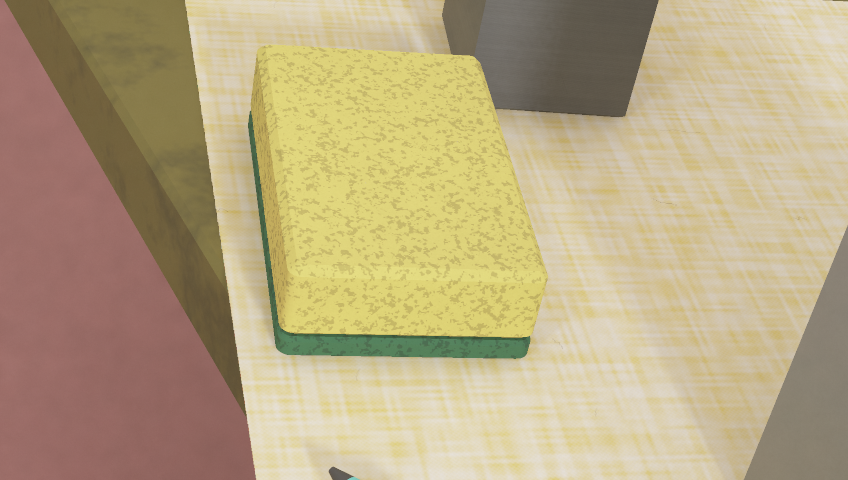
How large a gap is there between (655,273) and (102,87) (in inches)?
6.33

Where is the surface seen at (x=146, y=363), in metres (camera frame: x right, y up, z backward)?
(-0.269, -0.120, -1.651)

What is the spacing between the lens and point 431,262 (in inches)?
15.35

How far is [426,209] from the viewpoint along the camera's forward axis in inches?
15.95

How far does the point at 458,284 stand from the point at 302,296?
3.6 cm

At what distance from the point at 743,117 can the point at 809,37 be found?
0.202ft

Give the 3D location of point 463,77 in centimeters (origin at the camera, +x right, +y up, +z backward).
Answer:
(1.1, 4.3, -45.3)

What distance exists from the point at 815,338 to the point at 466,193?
9.9 centimetres

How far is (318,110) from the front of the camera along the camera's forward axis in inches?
16.92

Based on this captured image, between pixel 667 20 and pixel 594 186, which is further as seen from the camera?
pixel 667 20

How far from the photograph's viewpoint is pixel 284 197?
1.314 feet

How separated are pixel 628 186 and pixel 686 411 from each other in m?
0.09

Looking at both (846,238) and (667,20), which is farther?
(667,20)

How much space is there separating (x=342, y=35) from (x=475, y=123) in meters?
0.09

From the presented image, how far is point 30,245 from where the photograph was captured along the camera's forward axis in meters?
1.76

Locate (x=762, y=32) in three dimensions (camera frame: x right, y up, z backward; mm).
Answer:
(110, 68, -554)

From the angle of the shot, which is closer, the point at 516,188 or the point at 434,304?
the point at 434,304

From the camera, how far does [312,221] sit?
1.294 ft

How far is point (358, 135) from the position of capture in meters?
0.42

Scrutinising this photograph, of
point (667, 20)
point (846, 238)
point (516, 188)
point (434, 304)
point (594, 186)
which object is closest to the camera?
point (846, 238)

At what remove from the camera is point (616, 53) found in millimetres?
484

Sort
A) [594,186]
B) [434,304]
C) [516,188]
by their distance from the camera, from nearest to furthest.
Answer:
[434,304]
[516,188]
[594,186]

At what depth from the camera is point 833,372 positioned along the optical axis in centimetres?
35.0
